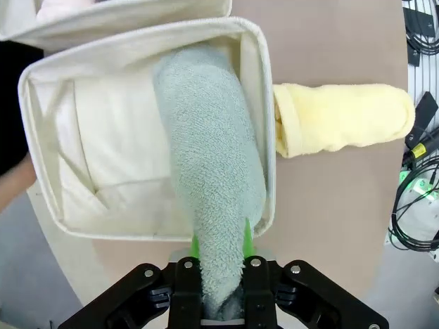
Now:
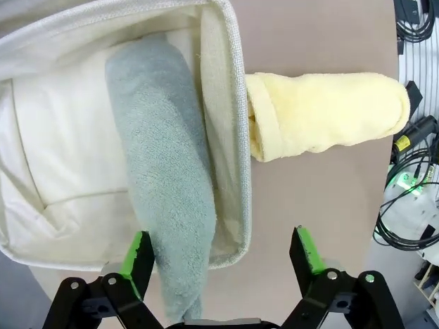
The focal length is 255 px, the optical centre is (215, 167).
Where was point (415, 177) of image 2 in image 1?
[430, 183]
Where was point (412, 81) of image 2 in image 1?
[428, 91]
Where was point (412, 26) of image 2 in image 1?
[428, 39]
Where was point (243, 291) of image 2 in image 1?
hidden
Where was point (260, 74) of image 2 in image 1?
[286, 85]
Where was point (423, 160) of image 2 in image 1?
[438, 167]
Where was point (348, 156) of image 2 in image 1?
[363, 158]
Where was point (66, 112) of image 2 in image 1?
[122, 110]
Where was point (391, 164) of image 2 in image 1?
[408, 170]
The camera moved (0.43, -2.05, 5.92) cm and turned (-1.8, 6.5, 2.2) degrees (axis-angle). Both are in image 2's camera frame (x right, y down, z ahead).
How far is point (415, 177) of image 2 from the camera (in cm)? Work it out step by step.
Match in image 1: (430, 183)
Lens distortion: too large to triangulate
Depth by eye ≈ 50.9 cm
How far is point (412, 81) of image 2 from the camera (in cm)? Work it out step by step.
Match in image 1: (428, 91)
Lens distortion: too large to triangulate
Depth by eye ≈ 45.0 cm
